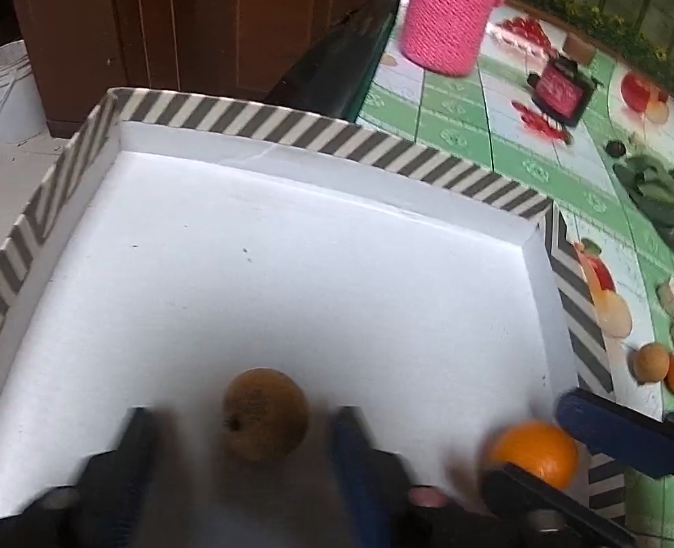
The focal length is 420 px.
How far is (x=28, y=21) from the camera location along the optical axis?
90.6cm

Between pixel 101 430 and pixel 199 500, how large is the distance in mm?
38

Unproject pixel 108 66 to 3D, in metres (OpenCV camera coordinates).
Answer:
(-0.678, -0.684, 1.067)

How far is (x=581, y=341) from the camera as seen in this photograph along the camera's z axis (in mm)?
164

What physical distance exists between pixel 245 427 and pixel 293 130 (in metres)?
0.128

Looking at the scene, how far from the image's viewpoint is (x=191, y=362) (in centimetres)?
13.2

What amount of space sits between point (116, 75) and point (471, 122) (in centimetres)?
122.5

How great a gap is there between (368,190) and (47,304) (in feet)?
0.484

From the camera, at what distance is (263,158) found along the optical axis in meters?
0.186

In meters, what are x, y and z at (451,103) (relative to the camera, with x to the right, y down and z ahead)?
(0.101, -0.141, 0.322)

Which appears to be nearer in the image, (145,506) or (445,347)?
(145,506)

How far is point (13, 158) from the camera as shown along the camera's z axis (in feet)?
3.919

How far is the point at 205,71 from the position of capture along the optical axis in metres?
1.245

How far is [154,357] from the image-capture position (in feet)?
0.422

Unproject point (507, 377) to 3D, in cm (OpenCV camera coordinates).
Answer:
(7.5, 4.2, 16.6)

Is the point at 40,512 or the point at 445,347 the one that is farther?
the point at 445,347

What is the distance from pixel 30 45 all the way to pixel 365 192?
1.488 m

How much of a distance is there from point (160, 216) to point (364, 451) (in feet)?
0.407

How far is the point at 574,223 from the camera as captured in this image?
0.852 ft

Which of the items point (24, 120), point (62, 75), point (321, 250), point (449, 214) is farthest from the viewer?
point (24, 120)

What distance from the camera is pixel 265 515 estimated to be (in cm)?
11.1

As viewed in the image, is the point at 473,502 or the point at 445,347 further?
the point at 445,347

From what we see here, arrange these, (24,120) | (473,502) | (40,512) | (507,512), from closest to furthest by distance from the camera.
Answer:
(40,512) → (507,512) → (473,502) → (24,120)
